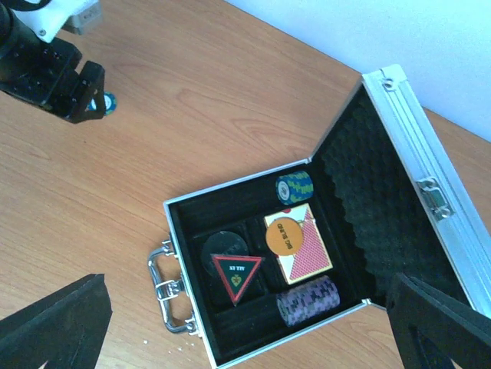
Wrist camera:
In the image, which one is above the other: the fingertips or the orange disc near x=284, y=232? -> the orange disc near x=284, y=232
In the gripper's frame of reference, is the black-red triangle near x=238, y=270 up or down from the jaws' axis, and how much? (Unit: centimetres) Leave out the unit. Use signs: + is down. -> 19.2
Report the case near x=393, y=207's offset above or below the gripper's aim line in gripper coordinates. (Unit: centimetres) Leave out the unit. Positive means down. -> 6.6
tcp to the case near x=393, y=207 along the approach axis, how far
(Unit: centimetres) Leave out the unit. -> 16.8
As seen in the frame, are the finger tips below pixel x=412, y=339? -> no
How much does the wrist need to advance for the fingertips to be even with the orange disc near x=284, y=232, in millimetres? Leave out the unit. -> 256
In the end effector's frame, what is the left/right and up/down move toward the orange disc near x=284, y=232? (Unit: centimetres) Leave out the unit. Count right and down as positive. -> 4.4, 15.5
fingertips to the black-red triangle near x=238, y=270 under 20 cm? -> no
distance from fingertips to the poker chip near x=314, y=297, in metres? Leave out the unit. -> 0.298
